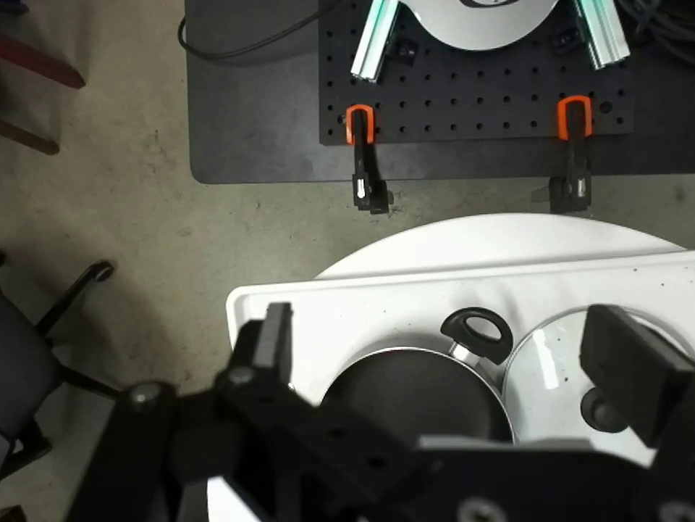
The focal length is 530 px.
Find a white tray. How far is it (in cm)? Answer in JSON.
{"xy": [371, 308], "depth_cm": 76.2}
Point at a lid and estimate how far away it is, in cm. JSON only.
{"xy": [544, 399], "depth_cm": 72.1}
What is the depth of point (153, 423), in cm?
9.8
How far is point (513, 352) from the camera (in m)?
0.721
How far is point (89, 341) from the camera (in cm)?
197.2
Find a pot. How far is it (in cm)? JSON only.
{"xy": [418, 394], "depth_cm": 76.3}
